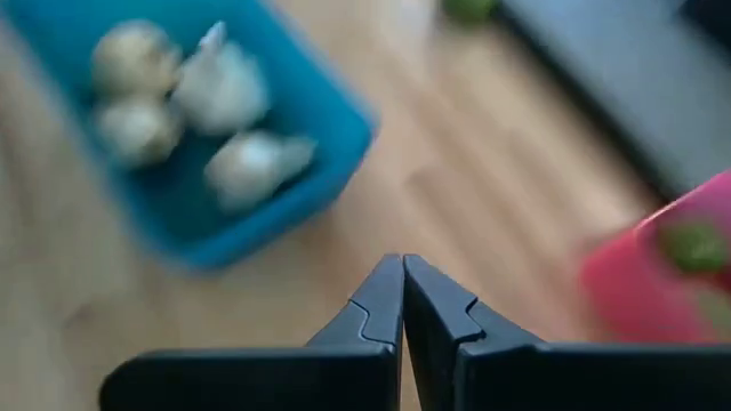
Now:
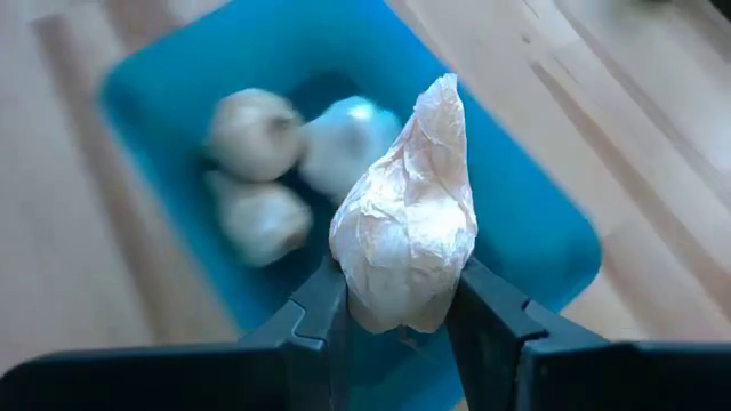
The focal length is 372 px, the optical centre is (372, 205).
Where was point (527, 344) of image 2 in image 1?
on the gripper
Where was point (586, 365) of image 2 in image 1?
on the gripper
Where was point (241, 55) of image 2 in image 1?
[133, 11]
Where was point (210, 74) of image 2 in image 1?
[104, 20]
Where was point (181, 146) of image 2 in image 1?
[70, 76]
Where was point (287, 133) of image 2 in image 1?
[162, 63]
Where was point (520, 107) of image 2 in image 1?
[366, 84]
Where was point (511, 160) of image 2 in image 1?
[328, 86]
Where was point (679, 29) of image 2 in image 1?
[485, 46]
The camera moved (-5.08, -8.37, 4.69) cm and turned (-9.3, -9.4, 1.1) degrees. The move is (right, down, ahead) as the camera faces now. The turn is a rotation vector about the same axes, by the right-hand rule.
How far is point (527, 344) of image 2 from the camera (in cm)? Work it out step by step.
Same point in image 1: it moves with the camera, so can't triangulate
Depth by eye ≈ 5.9 cm
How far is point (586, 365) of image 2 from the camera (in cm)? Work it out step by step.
Same point in image 1: it moves with the camera, so can't triangulate
Depth by eye ≈ 4.5 cm
